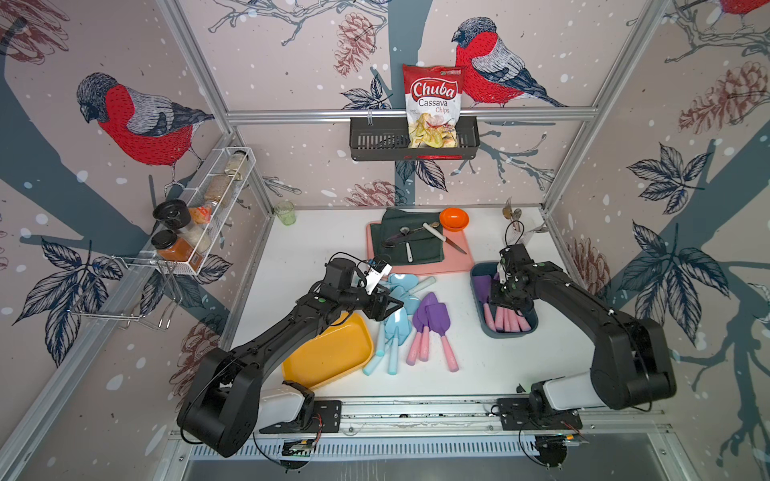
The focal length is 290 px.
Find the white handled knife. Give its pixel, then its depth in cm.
(427, 227), 114.0 cm
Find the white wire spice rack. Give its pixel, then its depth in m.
(197, 221), 0.696 m
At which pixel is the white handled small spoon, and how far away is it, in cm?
(409, 252), 107.1 cm
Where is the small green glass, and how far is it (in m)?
(284, 209), 1.186 m
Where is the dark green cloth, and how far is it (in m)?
(398, 227), 1.156 m
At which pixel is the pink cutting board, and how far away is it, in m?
(458, 257), 1.067 m
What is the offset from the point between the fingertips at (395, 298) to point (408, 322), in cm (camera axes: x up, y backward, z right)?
-9.1, -8.3, 3.9
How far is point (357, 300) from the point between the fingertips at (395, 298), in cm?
13.4
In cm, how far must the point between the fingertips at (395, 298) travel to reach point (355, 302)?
14.1
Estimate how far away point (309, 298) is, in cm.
63.3
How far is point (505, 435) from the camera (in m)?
0.729
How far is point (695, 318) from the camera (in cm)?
66.7
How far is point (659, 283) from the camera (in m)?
0.755
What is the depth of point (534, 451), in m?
0.704
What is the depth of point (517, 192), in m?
1.232
